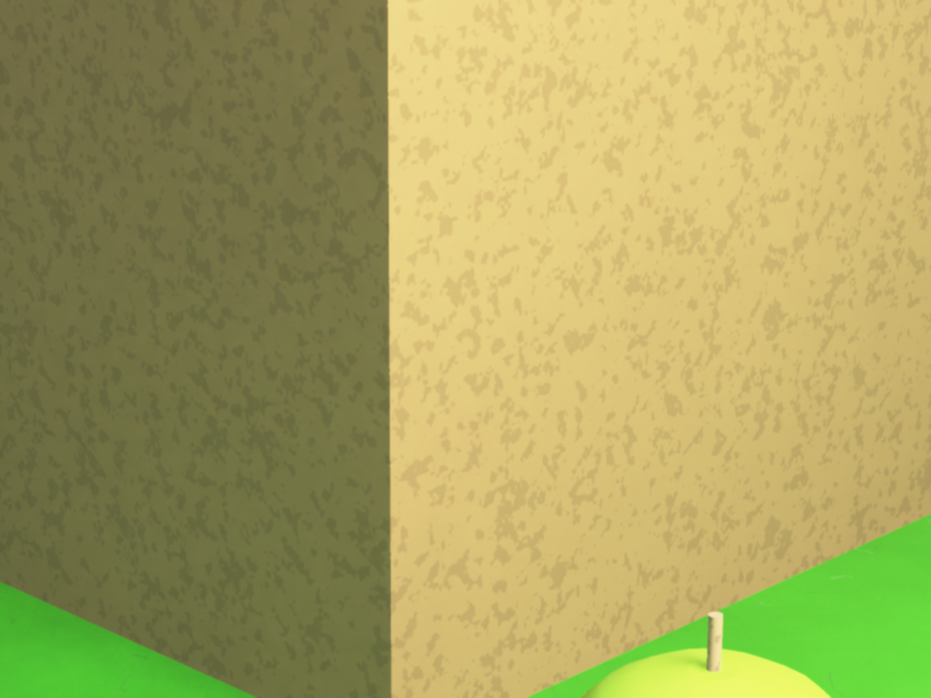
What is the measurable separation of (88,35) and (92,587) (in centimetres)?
13.3

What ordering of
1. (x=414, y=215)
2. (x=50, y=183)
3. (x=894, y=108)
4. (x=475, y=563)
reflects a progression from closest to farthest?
(x=414, y=215), (x=475, y=563), (x=50, y=183), (x=894, y=108)

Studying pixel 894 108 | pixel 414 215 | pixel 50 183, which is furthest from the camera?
pixel 894 108

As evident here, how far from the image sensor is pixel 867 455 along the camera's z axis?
23.78 inches

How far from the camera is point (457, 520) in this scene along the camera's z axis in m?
0.49

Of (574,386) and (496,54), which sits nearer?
(496,54)

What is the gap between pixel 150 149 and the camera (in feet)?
1.66

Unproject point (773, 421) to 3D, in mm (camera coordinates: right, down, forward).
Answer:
(75, 18, 569)

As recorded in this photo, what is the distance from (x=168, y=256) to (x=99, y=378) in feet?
0.14

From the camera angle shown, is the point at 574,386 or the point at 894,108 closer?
the point at 574,386

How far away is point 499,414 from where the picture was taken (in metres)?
0.49

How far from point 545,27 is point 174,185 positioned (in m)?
0.09

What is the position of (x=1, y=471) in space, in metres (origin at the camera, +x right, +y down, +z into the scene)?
(-0.114, 0.030, 0.573)

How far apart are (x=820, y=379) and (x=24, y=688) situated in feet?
0.68

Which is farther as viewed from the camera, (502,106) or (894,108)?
(894,108)

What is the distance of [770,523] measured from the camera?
1.895ft

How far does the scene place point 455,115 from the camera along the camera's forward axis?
0.47m

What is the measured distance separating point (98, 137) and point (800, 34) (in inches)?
6.45

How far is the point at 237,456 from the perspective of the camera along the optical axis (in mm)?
507

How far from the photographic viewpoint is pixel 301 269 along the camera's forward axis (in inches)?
18.89

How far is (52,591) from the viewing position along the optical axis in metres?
0.57

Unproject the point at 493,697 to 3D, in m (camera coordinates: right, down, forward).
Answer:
(0.006, 0.076, 0.512)

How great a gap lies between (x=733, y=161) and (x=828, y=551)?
11.8cm
